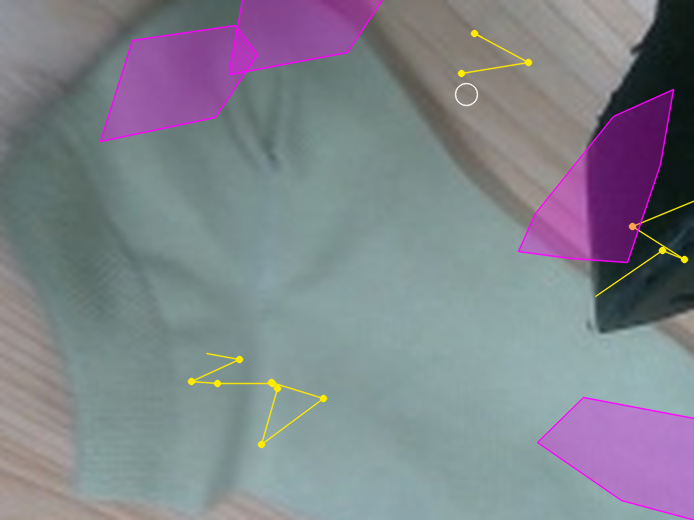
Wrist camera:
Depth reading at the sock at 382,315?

about 0.175m

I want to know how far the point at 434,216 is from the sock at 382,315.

about 0.023m

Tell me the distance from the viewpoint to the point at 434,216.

about 0.168m

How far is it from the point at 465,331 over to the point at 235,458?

about 0.057m

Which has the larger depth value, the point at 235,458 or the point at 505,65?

the point at 235,458

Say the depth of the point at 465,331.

about 0.177m

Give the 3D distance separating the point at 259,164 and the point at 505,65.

about 0.048m

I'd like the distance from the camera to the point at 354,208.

about 0.166m

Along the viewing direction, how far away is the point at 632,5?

about 0.154m

